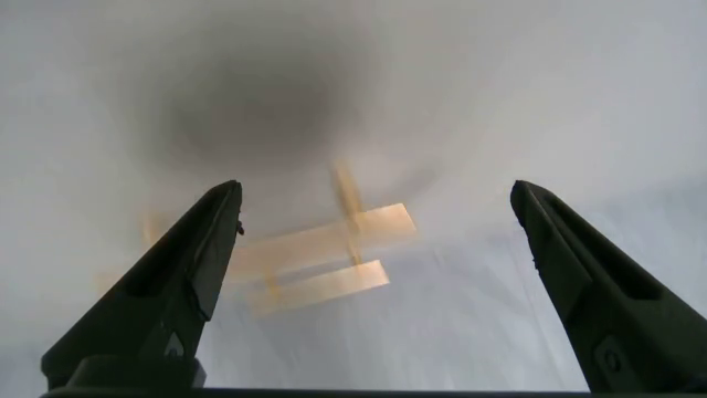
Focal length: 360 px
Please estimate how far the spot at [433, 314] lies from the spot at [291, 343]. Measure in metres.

0.249 metres

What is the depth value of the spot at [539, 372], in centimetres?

59.1 centimetres

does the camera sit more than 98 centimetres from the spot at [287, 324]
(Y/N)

N

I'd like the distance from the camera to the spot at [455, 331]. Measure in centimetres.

61.4 centimetres

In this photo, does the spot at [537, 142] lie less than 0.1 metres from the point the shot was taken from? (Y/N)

N

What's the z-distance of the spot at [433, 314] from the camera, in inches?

24.5 inches

